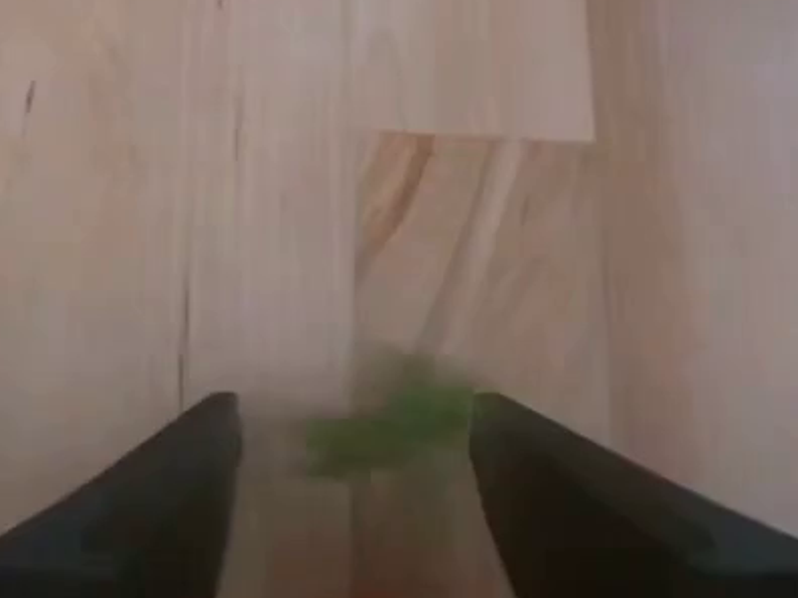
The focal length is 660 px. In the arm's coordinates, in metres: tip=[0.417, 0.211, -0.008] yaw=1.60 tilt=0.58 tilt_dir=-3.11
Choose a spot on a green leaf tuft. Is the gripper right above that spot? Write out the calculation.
Green leaf tuft: at (391, 425)
Where the gripper would land: (364, 413)
Gap right in the picture ≈ 0.005 m
Gap up in the picture ≈ -0.002 m
Picture right, in the arm's axes = (cos(yaw), sin(yaw)) = (cos(1.60), sin(1.60)) = (-0.029, 1.000)
Picture up, in the arm's axes = (-sin(yaw), cos(yaw)) = (-1.000, -0.029)
Move = gap right × picture right + gap up × picture up = 0.005 × (-0.029, 1.000) + (-0.002) × (-1.000, -0.029) = (0.002, 0.005) m
Goal = tip + move = (0.417, 0.211) + (0.002, 0.005) = (0.419, 0.216) m
Distance to move = √(0.002² + 0.005²) = 0.005 m
Lined up (within 0.02 m)? 0.005 < 0.02, so yes
